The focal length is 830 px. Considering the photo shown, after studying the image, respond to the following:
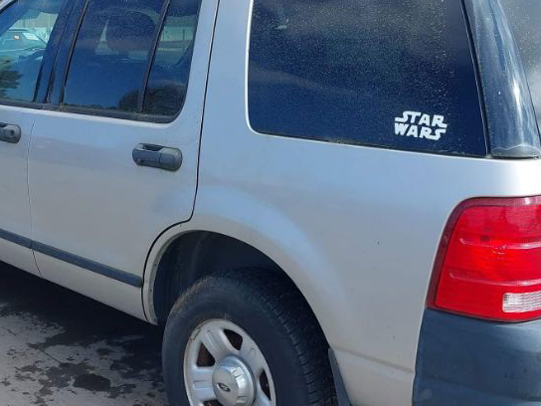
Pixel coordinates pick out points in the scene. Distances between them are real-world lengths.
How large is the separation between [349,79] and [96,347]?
2.44 m

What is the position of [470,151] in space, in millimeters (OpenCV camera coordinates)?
(582, -150, 2441)

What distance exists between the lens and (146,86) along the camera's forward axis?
3476mm

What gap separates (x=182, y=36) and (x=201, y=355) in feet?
4.21

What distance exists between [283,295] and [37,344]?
2107 mm

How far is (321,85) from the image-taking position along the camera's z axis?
283 centimetres

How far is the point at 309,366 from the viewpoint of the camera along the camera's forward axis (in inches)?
111

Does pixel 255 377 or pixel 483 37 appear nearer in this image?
pixel 483 37

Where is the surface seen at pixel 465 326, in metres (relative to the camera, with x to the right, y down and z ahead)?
(0.57, 0.36, 2.47)

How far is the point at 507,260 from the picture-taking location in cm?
240

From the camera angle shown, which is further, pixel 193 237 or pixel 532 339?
pixel 193 237

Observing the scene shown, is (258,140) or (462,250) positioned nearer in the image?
(462,250)

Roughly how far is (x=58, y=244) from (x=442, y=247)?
6.87 ft

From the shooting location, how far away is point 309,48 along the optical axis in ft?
9.51

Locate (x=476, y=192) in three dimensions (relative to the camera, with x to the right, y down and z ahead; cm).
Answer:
(59, -3, 239)

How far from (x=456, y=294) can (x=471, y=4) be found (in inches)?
34.1

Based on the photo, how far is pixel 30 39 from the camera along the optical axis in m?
4.22

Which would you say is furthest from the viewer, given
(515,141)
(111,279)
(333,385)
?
(111,279)

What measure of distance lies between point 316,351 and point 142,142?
1.14 m

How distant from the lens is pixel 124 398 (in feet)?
12.9

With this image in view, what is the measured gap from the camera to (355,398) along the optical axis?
109 inches

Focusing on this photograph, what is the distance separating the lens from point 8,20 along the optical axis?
4.40 metres

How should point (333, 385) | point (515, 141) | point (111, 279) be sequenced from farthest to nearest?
1. point (111, 279)
2. point (333, 385)
3. point (515, 141)
